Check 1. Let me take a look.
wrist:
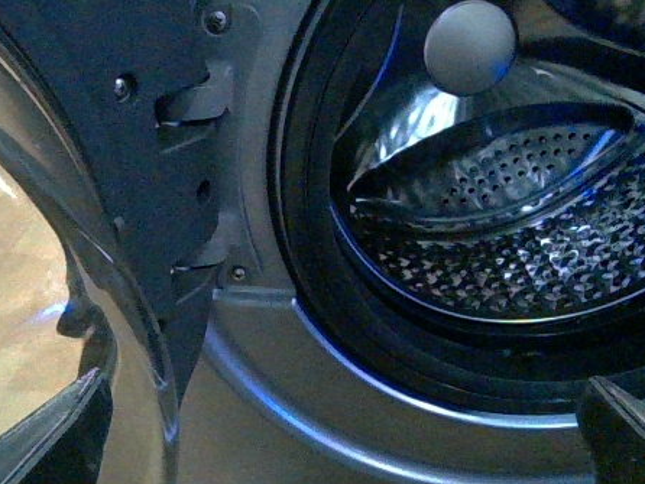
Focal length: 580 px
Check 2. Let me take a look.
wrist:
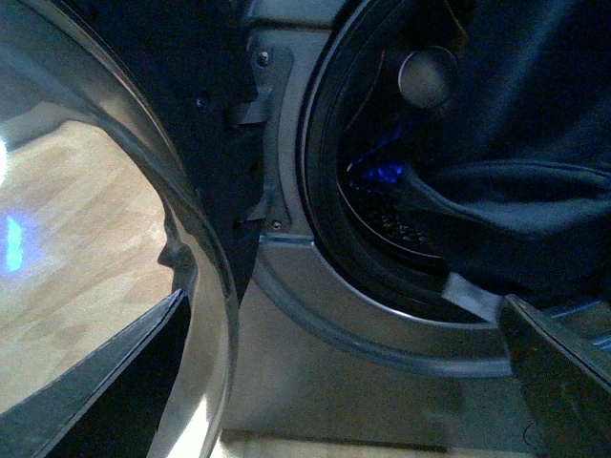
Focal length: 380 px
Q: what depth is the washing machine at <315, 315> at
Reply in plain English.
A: The washing machine at <315, 315> is at a depth of 0.443m.
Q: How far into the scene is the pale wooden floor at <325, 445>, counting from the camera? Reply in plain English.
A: The camera's distance to the pale wooden floor at <325, 445> comes out to 0.610m.
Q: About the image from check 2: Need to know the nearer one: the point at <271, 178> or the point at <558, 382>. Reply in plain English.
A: When the point at <271, 178> and the point at <558, 382> are compared by distance to the camera, the closer is the point at <558, 382>.
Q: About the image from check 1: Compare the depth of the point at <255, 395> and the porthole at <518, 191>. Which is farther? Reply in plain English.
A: Ranking the point at <255, 395> and the porthole at <518, 191> by depth, the farther comes out as the porthole at <518, 191>.
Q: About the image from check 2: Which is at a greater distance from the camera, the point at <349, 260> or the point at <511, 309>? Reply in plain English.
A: Of the two, the point at <349, 260> and the point at <511, 309>, the farther is the point at <349, 260>.
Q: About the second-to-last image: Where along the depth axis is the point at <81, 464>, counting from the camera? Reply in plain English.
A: The distance between the lens and the point at <81, 464> is 0.083m.
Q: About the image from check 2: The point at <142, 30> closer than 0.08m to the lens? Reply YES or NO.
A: NO
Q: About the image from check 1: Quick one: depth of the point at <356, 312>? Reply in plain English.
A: The point at <356, 312> sits 0.403m from the camera.
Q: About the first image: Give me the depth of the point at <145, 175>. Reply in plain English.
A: From where the picture was taken, the point at <145, 175> is about 0.250m away.
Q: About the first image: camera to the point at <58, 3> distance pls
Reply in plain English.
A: The camera's distance to the point at <58, 3> comes out to 0.189m.
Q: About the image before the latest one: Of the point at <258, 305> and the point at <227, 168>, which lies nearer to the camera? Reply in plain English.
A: Between the point at <258, 305> and the point at <227, 168>, the lens is nearest to the point at <227, 168>.
